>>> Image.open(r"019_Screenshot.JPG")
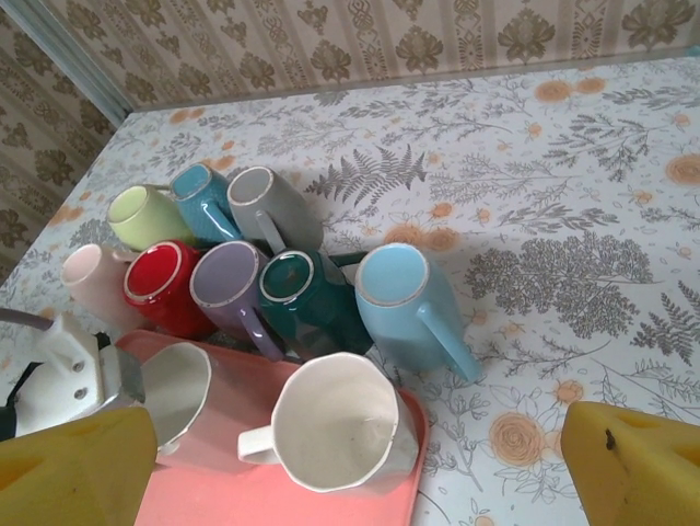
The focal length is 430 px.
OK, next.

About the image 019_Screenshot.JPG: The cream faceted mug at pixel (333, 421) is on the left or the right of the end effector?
left
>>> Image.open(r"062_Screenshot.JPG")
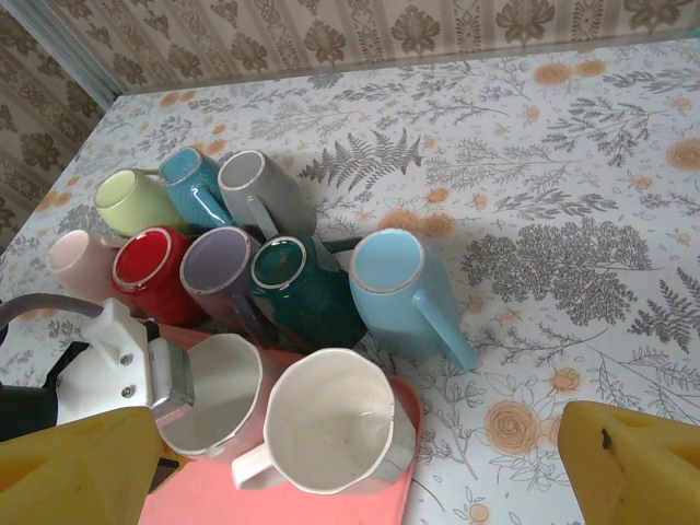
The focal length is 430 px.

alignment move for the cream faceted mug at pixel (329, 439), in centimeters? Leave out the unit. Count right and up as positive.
[-1.7, -18.0]
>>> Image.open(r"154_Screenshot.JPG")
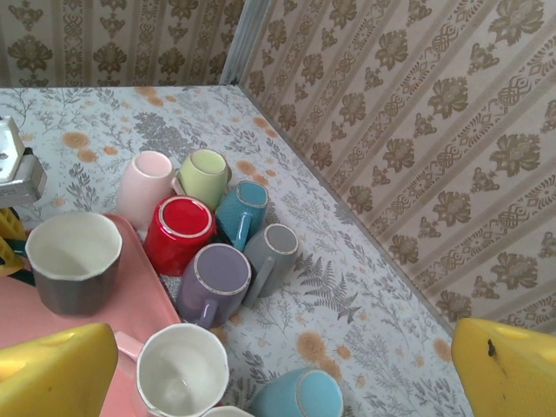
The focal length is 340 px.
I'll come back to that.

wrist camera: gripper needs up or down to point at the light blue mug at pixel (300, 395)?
down
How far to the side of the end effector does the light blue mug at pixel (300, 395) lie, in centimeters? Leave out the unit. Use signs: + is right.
2.0
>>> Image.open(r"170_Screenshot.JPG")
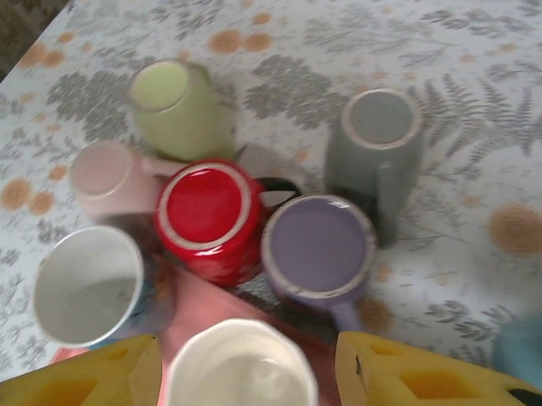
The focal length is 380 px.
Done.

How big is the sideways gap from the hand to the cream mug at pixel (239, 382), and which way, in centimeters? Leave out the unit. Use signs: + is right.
-0.3
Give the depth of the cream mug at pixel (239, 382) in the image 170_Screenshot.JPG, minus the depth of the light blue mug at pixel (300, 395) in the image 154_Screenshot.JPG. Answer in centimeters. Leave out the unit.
-5.0
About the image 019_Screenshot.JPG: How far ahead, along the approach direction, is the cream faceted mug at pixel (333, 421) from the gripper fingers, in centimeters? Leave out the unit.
16.9
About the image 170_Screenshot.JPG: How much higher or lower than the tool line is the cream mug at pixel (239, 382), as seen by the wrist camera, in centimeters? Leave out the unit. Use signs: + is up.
-17.4
